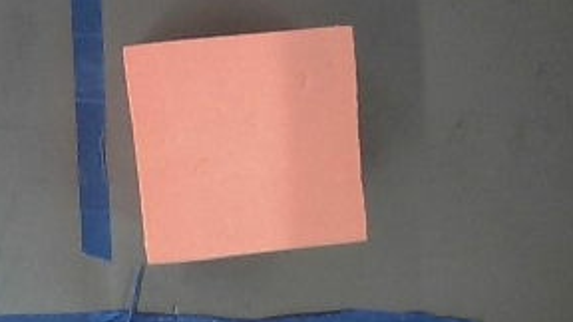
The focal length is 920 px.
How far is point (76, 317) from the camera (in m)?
0.314
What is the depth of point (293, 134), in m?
0.247
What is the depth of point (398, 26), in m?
0.301
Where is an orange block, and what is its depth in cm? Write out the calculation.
Pixel: (243, 120)
Endpoints: (137, 155), (357, 135)
Size in pixels = √((357 − 137)² + (155 − 135)²) = 221 px
Physical size ≈ 5.9 cm
Distance from the camera = focal length × physical size / size in pixels = 920 × 5.9 / 221 = 24.6 cm
